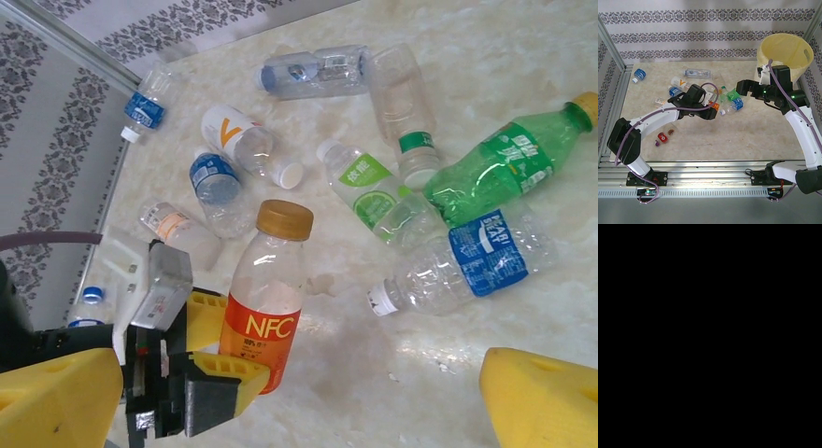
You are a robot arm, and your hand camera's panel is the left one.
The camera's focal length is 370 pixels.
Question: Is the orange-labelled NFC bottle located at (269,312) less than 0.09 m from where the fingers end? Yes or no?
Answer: No

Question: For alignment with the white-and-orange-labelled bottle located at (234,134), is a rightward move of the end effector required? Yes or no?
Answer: No

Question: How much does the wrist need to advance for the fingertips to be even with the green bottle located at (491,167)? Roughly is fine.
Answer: 0.24 m

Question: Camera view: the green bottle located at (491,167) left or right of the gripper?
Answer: Right

